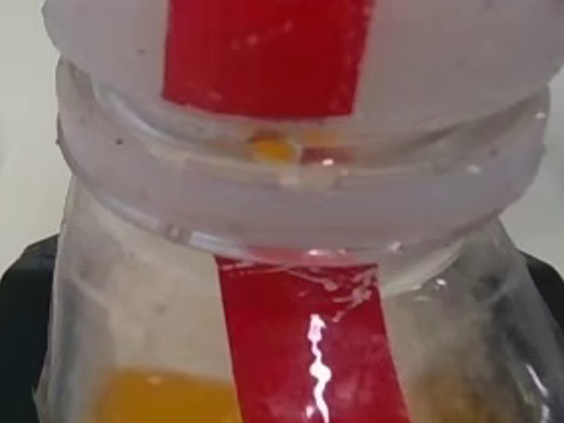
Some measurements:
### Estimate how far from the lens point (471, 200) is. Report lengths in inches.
2.5

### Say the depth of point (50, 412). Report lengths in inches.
2.5

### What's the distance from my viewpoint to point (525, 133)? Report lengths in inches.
2.5

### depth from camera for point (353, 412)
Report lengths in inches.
2.3

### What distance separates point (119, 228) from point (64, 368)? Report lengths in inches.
0.5

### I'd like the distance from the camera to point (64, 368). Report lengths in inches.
2.5

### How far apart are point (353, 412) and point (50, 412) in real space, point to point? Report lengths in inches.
1.0

